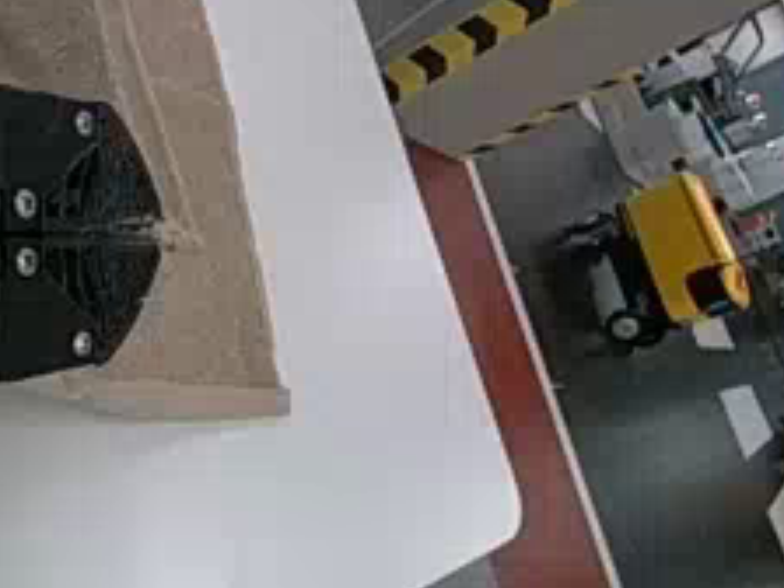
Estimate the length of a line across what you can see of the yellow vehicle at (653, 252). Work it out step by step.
Physical size ≈ 71.9 cm
Endpoints: (628, 200), (687, 323)
Apparent size = √((687 - 628)² + (323 - 200)²) = 136 px
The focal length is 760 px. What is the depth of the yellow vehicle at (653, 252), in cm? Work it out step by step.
Distance = focal length · physical size / apparent size = 760 · 71.9 / 136 = 401.8 cm
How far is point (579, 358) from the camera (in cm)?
359.0
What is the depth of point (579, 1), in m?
2.336
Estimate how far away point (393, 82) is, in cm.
251.9
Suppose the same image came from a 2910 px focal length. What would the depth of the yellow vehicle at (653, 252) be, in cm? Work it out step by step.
Distance = focal length · physical size / apparent size = 2910 · 71.9 / 136 = 1538.4 cm
